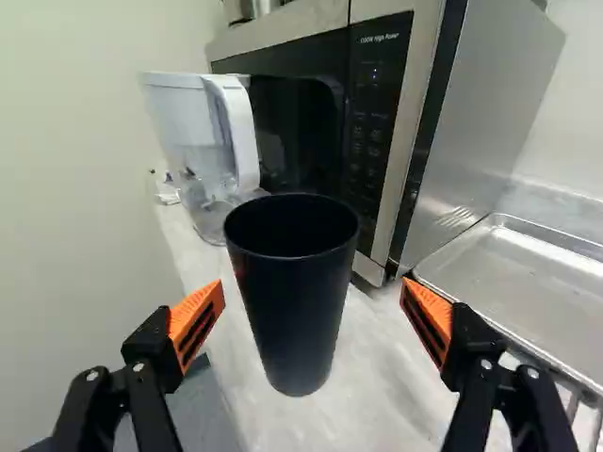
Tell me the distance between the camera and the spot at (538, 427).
7.9 centimetres

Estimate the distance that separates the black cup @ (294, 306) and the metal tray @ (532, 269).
42.6 centimetres

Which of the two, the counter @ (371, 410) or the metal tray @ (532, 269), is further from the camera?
the metal tray

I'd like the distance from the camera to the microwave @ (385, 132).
20.2 centimetres

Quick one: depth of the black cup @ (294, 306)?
13.4 centimetres

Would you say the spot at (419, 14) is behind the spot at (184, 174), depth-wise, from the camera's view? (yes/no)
no

